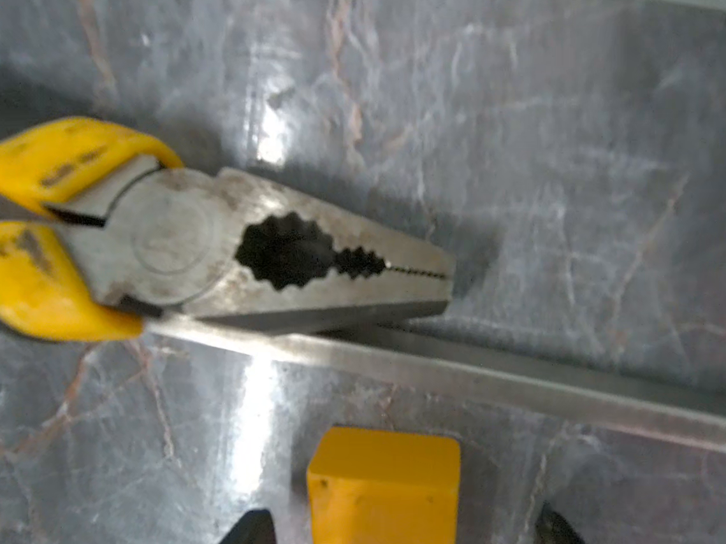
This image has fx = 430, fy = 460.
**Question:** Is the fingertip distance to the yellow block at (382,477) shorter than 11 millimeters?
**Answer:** nope

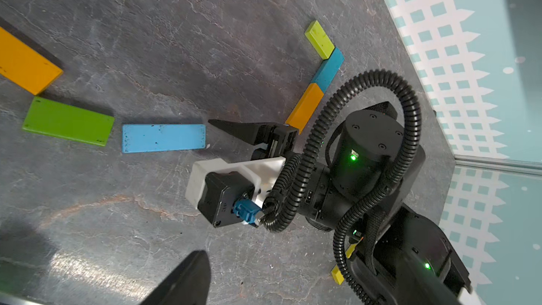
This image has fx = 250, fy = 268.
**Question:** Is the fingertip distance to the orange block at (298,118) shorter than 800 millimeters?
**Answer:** yep

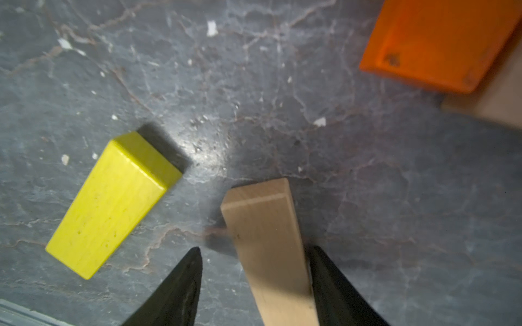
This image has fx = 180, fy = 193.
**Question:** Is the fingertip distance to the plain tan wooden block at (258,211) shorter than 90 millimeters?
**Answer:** yep

